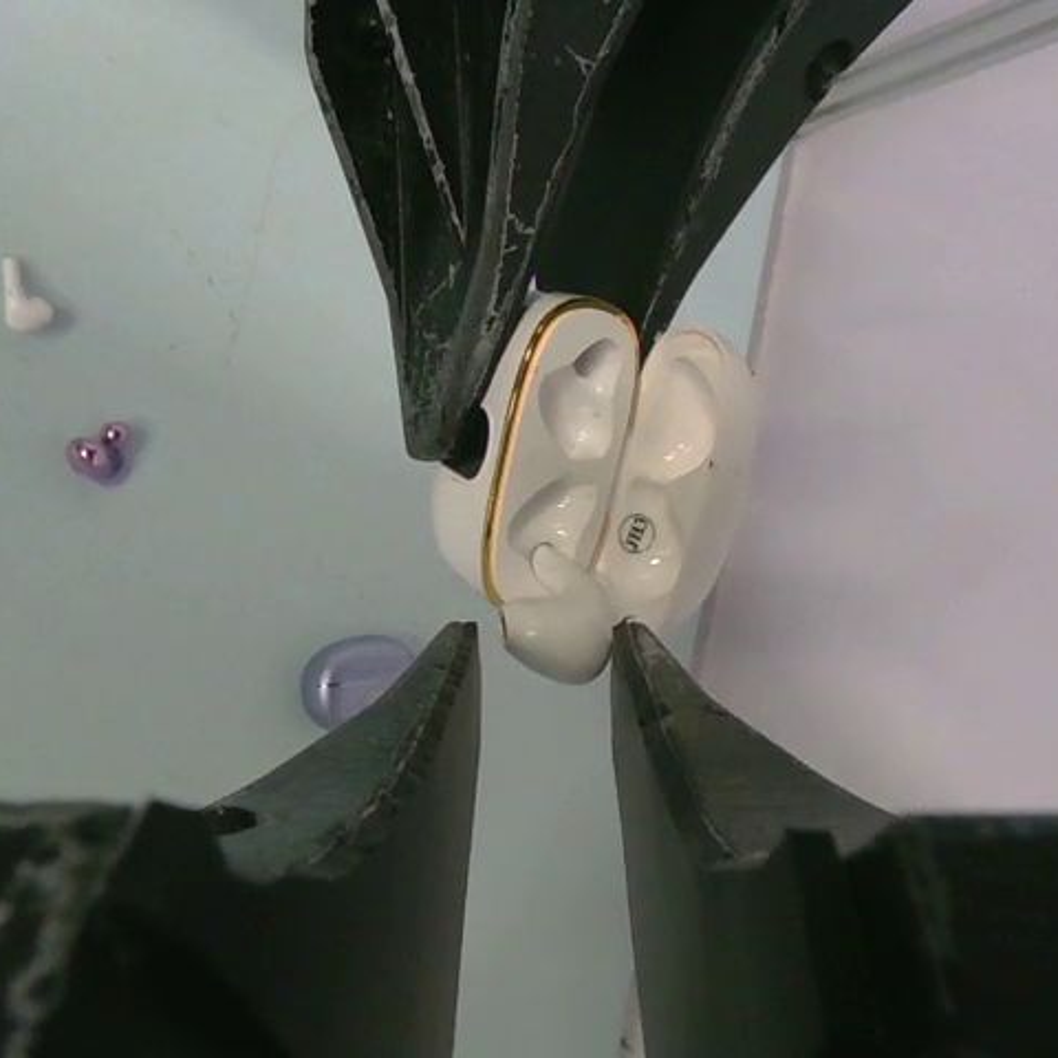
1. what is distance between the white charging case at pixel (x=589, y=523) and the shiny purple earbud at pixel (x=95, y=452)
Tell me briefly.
Straight line: 0.326 meters.
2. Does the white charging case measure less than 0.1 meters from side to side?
Yep.
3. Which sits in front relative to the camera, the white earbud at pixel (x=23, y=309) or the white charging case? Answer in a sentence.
The white charging case is closer to the camera.
